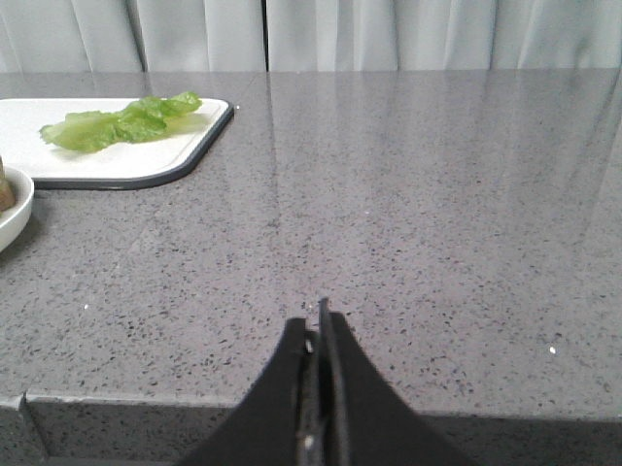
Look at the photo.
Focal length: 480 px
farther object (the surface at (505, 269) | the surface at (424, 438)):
the surface at (505, 269)
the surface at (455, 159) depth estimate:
413 mm
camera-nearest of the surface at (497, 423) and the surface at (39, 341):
the surface at (497, 423)
